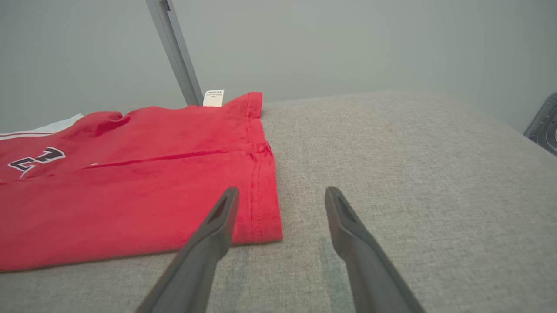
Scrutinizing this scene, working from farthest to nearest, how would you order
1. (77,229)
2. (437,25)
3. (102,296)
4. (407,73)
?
1. (407,73)
2. (437,25)
3. (77,229)
4. (102,296)

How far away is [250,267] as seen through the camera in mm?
118

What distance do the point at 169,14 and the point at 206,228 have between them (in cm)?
58.4

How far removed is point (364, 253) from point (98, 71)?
29.83 inches

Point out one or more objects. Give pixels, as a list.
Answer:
- small label [213,98]

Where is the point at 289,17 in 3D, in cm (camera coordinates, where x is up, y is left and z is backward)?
(34.4, -2.4, -46.8)

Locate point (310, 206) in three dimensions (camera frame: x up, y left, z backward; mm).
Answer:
(-23, -22, -147)

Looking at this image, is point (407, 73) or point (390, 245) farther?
point (407, 73)

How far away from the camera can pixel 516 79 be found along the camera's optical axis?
0.530 metres

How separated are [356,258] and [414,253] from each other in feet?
0.236

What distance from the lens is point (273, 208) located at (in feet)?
0.446

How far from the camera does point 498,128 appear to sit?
212mm

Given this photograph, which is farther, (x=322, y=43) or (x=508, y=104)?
(x=508, y=104)

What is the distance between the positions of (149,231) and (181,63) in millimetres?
553

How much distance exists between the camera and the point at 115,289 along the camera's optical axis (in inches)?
4.44

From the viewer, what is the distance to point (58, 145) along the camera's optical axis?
0.726ft

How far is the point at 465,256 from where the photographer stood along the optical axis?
115 mm

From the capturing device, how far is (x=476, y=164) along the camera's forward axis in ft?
0.561
